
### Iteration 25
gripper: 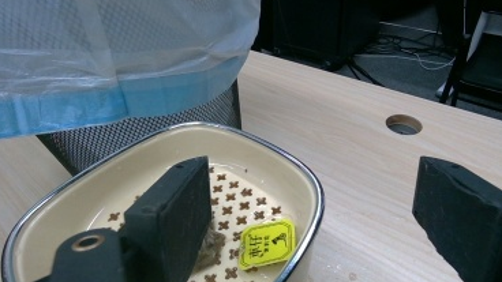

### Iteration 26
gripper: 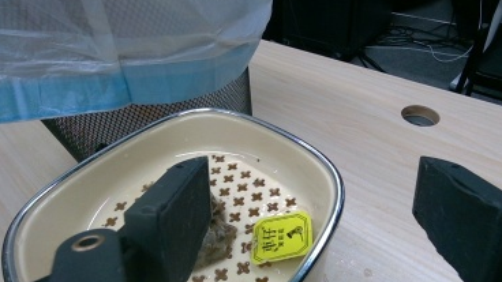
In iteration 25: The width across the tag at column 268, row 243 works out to 1.3 inches.
